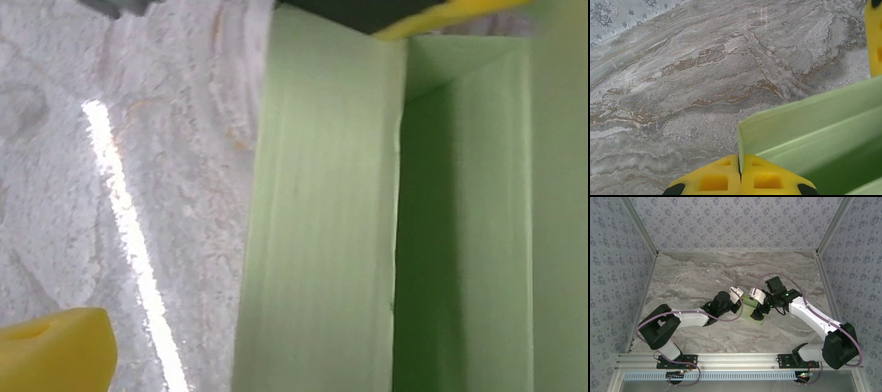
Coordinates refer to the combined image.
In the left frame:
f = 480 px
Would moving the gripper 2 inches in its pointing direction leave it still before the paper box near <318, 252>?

no

